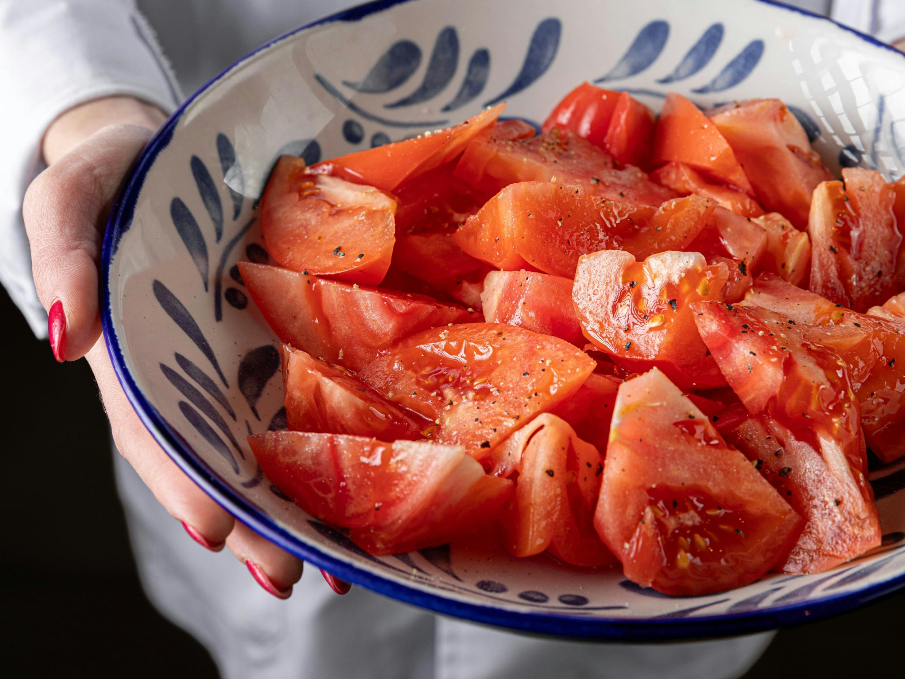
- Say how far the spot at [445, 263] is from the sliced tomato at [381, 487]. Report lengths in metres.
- About 0.098 m.
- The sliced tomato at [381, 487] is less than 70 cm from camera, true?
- Yep.
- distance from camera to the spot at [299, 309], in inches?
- About 13.9 in.
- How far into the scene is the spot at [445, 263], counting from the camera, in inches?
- About 14.5 in.
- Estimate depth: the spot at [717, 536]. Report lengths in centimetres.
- About 29.3 cm.
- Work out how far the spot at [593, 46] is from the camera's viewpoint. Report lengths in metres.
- About 0.430 m.
